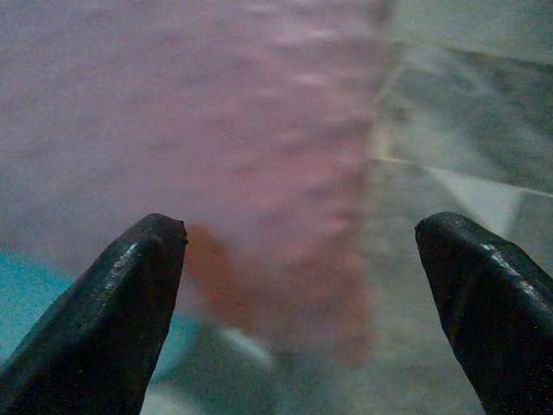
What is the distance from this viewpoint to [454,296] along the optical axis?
0.082 m

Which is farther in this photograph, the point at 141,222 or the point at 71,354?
the point at 141,222

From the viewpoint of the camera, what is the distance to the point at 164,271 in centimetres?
8.5

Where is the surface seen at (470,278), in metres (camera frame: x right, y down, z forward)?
(0.041, 0.016, 0.075)

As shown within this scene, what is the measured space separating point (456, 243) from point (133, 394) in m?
0.077

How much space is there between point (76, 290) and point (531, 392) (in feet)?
0.273

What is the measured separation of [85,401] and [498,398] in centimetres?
7.7

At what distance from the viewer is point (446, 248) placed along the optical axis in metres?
0.084

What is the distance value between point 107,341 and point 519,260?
0.079 meters

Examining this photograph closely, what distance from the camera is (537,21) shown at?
2.595 feet

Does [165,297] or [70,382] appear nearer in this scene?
[70,382]

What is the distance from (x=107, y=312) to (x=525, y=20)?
40.58 inches

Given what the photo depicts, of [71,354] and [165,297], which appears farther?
[165,297]

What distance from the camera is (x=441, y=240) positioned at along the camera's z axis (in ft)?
0.284

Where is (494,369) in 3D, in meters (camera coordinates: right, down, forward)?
(0.043, 0.033, 0.069)

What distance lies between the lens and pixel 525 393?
6.3cm

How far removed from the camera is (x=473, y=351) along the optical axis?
7.6 cm

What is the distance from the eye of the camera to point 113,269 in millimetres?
68

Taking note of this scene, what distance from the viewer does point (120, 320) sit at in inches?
2.57

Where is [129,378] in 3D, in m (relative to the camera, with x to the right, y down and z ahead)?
(-0.030, 0.035, 0.070)
